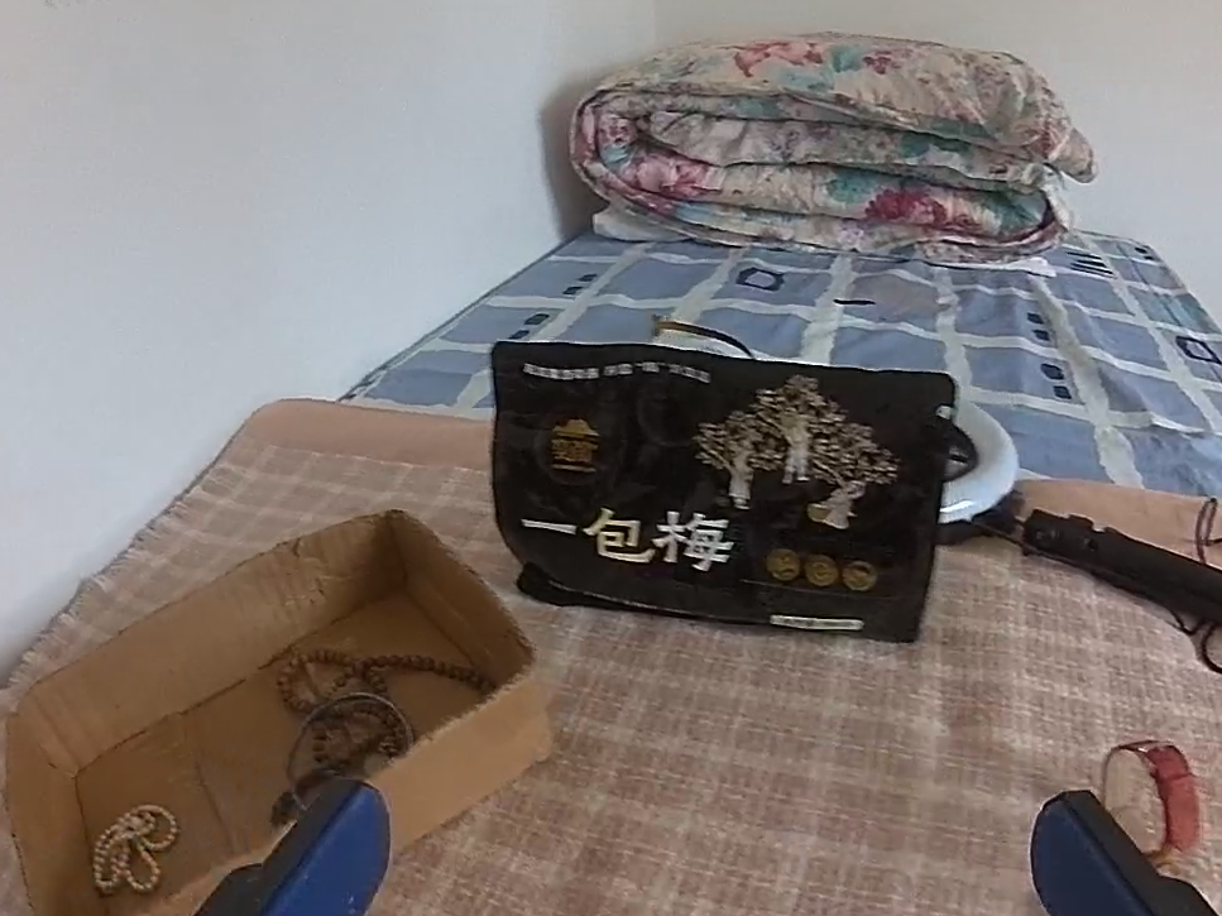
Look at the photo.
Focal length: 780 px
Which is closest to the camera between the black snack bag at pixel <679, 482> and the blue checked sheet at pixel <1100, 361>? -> The black snack bag
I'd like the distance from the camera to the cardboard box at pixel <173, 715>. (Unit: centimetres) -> 36 cm
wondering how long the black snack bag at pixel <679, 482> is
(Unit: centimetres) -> 23 cm
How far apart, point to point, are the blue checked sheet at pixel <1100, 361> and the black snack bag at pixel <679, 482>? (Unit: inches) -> 24 in
